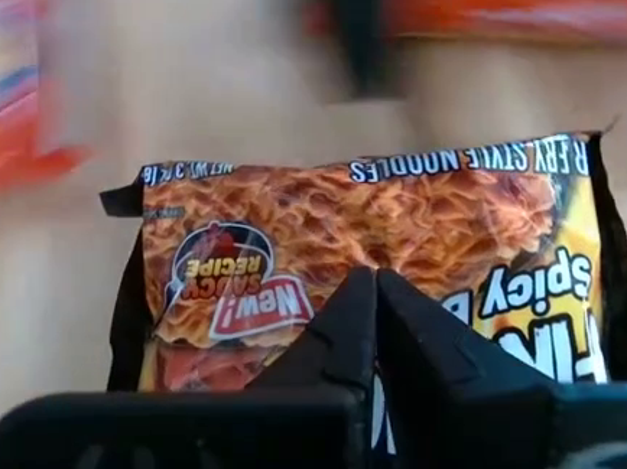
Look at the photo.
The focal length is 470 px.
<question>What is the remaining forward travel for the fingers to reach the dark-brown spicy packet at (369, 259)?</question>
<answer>0.5 centimetres</answer>
